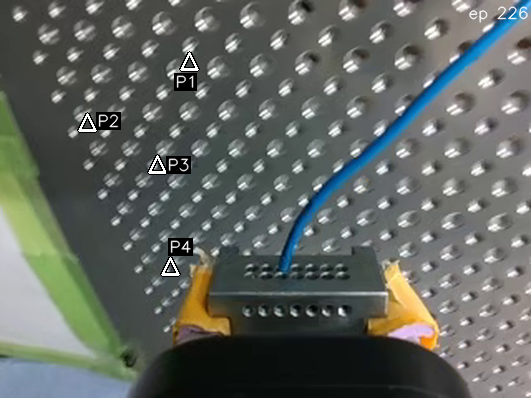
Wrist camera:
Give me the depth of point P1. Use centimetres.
22 cm.
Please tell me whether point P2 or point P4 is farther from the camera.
The farther one is point P4.
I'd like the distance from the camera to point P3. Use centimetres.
It's roughly 27 cm from the lens.
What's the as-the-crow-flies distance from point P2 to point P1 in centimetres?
They're about 7 cm apart.
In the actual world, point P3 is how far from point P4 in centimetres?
Just about 8 cm.
